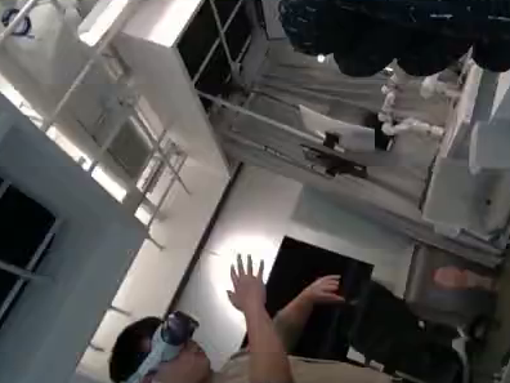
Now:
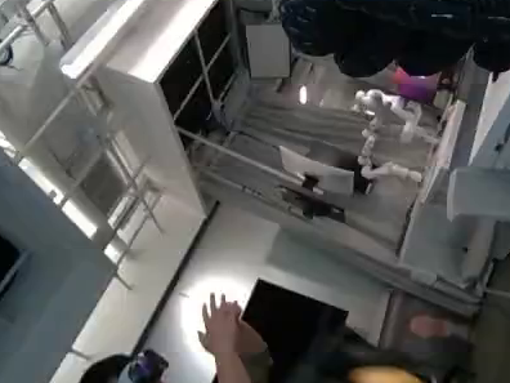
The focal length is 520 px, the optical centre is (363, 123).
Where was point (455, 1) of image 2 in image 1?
on the gripper
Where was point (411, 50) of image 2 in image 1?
on the gripper
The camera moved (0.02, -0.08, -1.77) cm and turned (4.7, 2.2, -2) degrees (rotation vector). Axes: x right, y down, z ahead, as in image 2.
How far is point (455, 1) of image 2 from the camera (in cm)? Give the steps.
Same point in image 1: it moves with the camera, so can't triangulate
Depth by eye ≈ 7.9 cm
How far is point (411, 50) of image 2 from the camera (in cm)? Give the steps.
Same point in image 1: it moves with the camera, so can't triangulate
Depth by eye ≈ 13.9 cm
